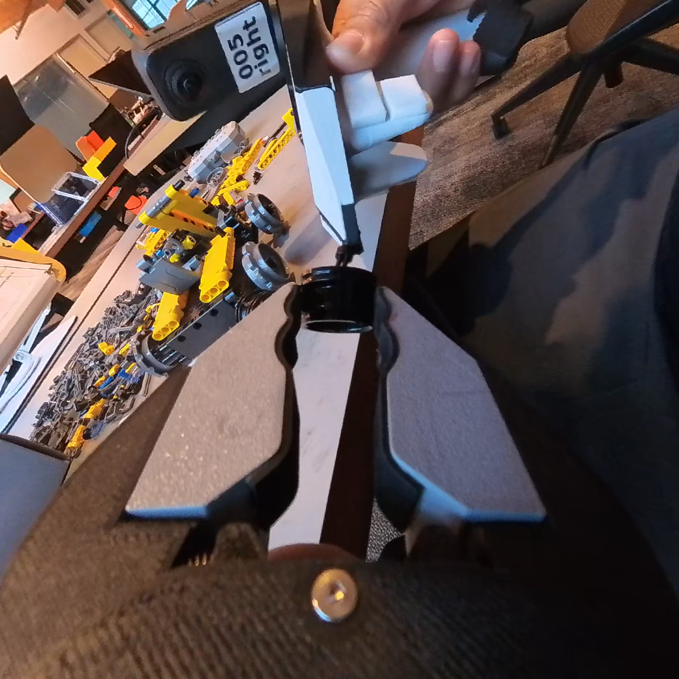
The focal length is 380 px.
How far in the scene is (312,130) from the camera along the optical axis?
0.156 m

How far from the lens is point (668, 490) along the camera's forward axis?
0.554ft

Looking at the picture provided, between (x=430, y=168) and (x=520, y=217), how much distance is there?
1.306m

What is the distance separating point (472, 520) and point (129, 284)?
0.617 metres

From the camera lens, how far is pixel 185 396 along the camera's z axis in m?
0.086

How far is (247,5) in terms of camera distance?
206 mm

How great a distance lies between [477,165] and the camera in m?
1.295

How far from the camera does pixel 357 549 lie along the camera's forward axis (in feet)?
0.515

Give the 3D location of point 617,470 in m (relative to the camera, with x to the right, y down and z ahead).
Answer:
(0.132, 0.062, 0.185)

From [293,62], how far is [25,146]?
2239 mm

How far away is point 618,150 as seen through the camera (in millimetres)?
271

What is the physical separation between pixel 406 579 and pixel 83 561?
0.155 feet

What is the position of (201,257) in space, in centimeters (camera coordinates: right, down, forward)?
(-10.5, -6.3, 29.0)

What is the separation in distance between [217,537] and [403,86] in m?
0.184

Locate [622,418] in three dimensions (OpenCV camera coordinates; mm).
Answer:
(141, 39, 192)

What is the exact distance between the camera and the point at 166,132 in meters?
0.778

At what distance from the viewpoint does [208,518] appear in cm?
6.4

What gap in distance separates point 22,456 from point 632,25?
0.550 meters
